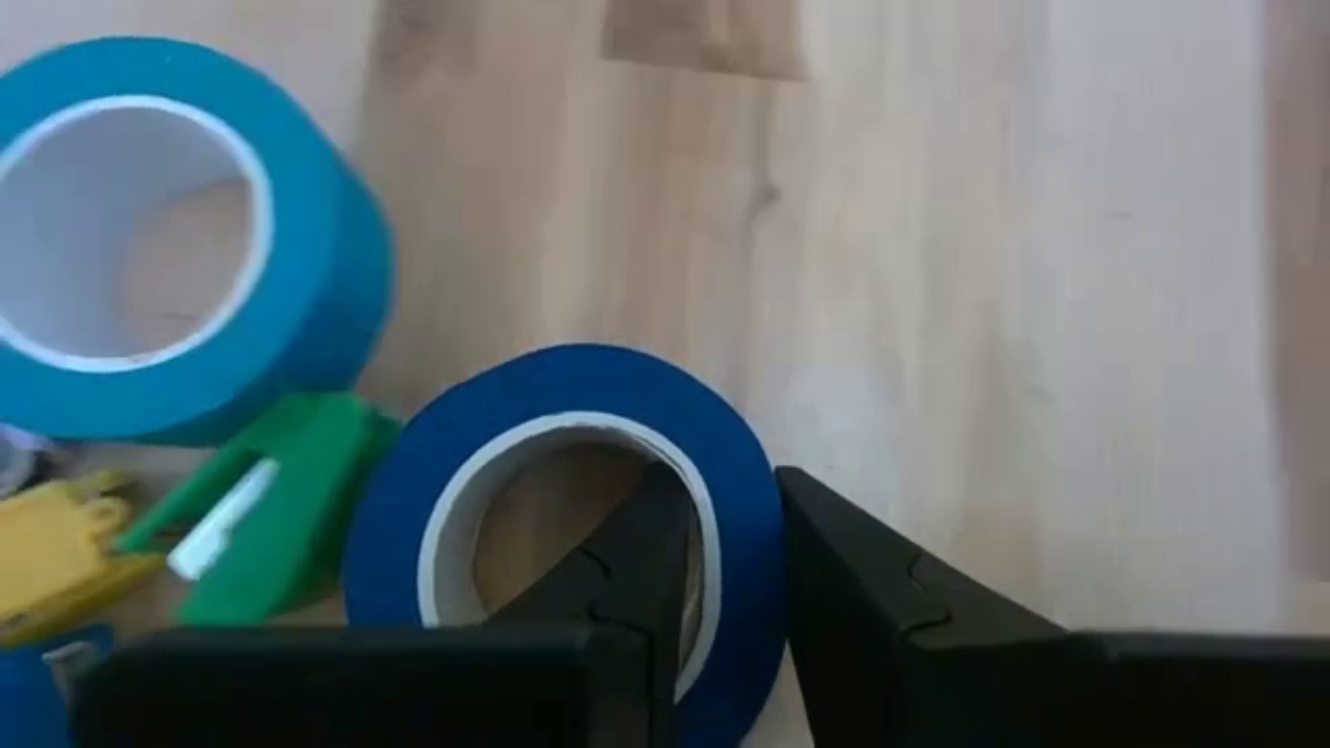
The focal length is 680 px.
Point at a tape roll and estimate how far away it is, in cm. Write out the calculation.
Position in the image: (140, 117)
Edge pixels: (196, 46), (196, 443)
Size in pixels = 443 − 46 = 397 px
Actual size ≈ 6.0 cm
Distance from the camera = focal length × actual size / size in pixels = 680 × 6.0 / 397 = 10.3 cm
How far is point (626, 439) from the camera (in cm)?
10.0
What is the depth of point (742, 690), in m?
0.09
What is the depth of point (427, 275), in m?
0.12
